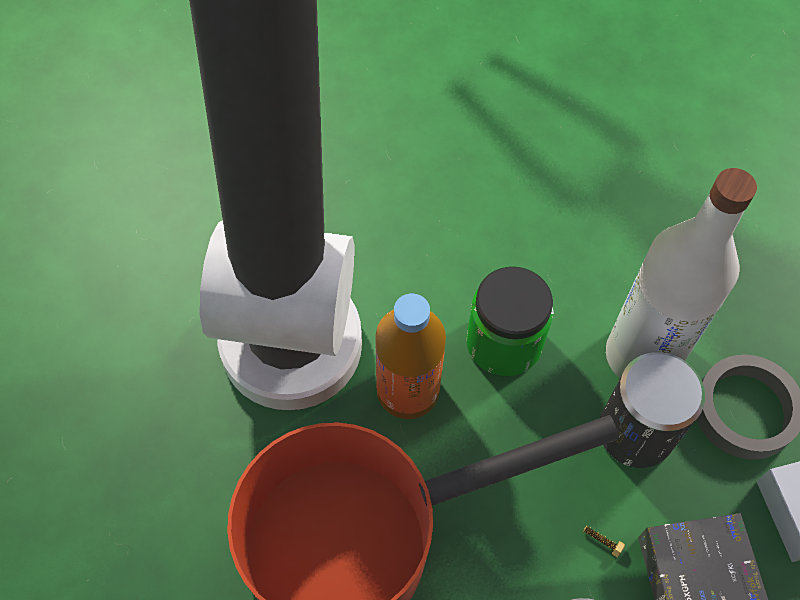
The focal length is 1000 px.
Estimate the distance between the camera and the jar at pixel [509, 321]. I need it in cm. 91.0
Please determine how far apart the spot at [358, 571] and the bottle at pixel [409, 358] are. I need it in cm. 20.3
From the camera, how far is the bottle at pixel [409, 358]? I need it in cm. 85.4
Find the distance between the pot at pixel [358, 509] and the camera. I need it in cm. 92.2
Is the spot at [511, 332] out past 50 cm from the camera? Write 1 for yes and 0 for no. 1
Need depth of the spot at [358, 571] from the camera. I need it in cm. 89.6
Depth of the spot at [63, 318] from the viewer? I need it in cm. 101.4
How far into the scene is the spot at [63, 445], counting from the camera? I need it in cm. 95.1
